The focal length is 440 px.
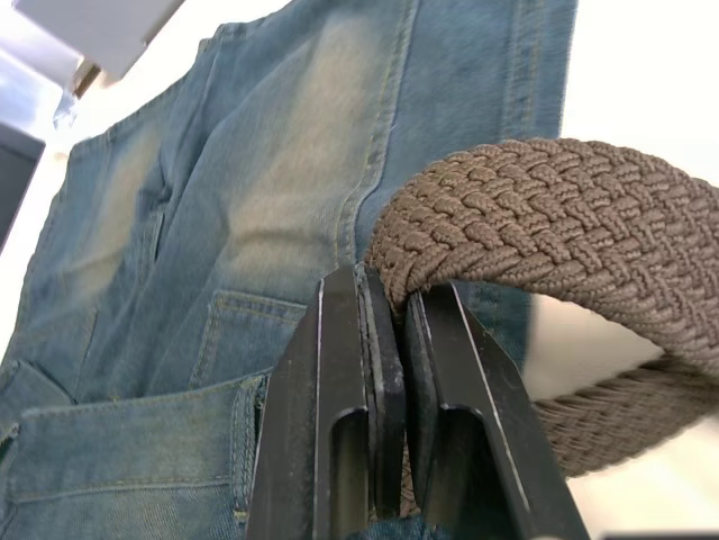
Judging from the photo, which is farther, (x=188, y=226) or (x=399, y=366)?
(x=188, y=226)

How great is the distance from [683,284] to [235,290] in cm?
19.9

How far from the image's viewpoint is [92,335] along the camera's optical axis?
328 millimetres

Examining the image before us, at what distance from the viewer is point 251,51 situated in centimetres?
31.5

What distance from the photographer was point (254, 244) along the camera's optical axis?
232 mm

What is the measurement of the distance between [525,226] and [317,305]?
36 mm

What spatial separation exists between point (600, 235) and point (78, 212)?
55.0 cm

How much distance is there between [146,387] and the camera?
0.252m

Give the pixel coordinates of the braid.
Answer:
(539,215)

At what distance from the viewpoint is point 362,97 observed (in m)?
0.209

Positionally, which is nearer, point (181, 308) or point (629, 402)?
point (629, 402)

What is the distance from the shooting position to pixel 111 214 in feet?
1.339

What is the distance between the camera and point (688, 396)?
8.1 cm

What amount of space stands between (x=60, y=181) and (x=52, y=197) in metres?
0.024

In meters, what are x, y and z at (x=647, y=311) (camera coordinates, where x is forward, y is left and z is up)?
(0.069, -0.046, -0.007)

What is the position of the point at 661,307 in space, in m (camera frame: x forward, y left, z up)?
(0.069, -0.048, -0.007)

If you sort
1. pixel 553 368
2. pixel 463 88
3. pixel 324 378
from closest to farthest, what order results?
pixel 324 378 < pixel 553 368 < pixel 463 88

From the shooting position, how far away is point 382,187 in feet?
0.594
